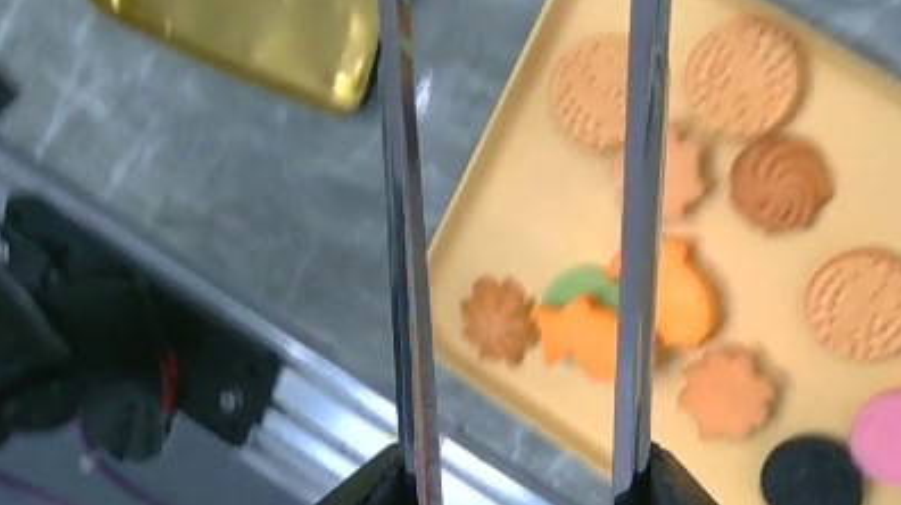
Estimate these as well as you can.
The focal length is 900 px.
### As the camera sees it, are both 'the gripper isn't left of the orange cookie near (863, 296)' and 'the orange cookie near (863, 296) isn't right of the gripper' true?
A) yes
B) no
B)

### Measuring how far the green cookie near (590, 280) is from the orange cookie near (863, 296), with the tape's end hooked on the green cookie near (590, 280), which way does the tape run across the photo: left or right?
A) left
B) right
B)

